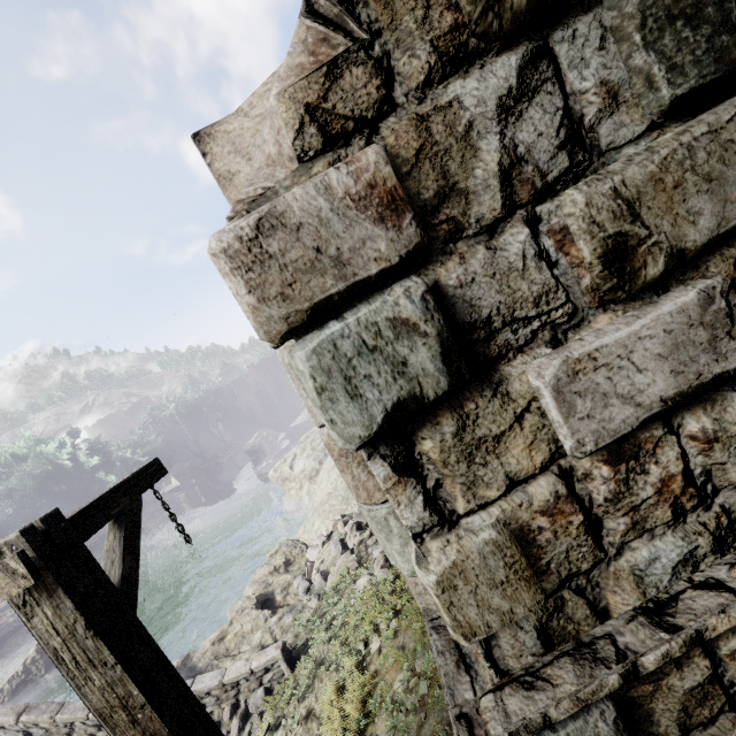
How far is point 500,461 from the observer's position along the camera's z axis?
186 centimetres

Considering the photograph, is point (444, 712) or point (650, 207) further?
point (444, 712)

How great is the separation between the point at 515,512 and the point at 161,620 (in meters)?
21.9

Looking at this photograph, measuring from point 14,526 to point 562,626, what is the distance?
45619 mm

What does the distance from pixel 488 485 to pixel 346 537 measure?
31.0ft

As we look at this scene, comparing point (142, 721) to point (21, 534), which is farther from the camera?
point (142, 721)

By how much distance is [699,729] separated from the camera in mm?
2127

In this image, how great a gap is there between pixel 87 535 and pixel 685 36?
4147 mm

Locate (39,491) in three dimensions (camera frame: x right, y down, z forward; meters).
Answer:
(-29.27, 11.02, 32.81)

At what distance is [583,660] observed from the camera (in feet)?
6.22

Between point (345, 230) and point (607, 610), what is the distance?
94.8 inches

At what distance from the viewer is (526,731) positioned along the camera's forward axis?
1800 millimetres

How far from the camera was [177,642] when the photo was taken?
14570 millimetres

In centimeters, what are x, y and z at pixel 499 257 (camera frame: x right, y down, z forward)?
(62, -52, 173)

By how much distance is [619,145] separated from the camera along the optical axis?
67.0 inches

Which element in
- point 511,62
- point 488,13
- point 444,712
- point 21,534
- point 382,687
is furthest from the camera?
point 382,687

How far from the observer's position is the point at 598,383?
5.80 ft

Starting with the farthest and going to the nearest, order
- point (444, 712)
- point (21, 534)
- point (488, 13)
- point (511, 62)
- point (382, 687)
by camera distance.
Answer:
point (382, 687)
point (444, 712)
point (21, 534)
point (511, 62)
point (488, 13)

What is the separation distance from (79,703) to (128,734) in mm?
9040

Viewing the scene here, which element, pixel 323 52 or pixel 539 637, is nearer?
pixel 323 52

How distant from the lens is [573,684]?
183cm

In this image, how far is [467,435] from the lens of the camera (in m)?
1.83

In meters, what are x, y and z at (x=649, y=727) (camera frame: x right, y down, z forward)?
(1.61, 2.06, 2.11)
